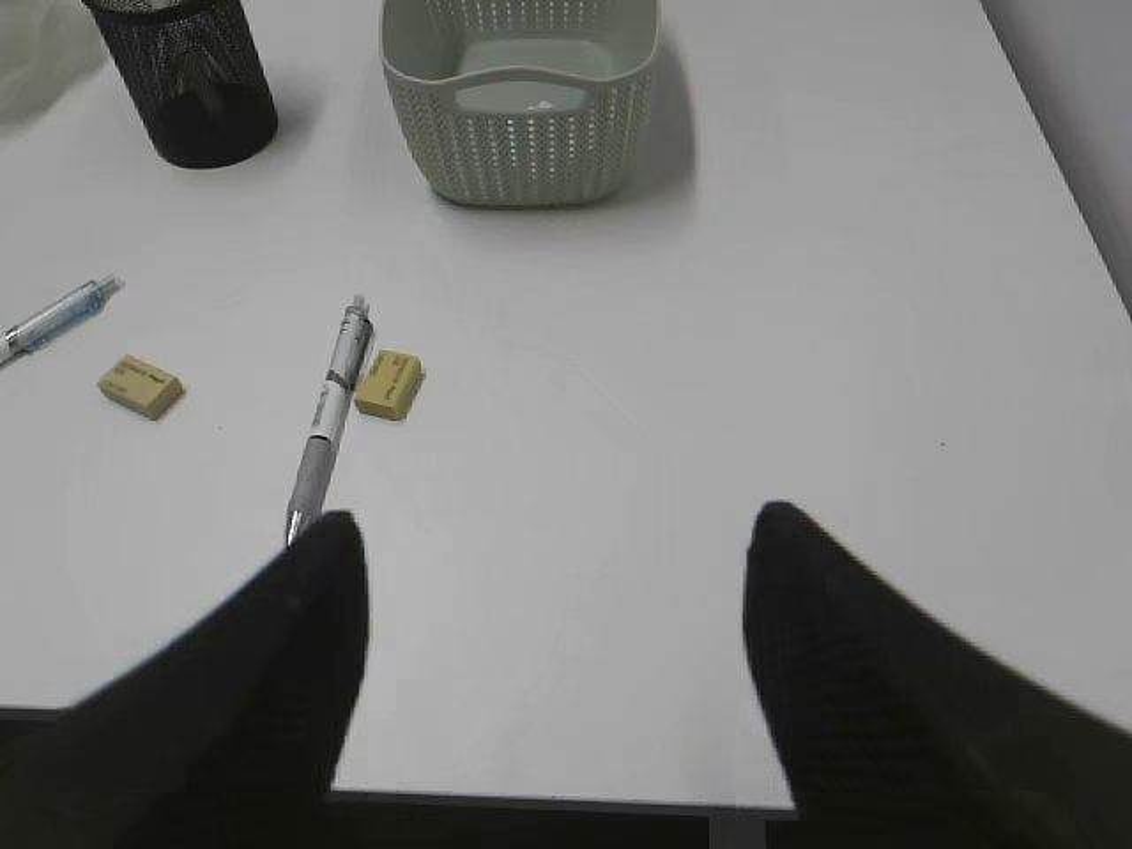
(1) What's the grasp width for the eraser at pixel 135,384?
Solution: about 22 mm
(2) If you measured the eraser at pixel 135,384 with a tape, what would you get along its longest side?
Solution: about 33 mm
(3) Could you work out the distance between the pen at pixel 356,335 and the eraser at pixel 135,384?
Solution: about 103 mm
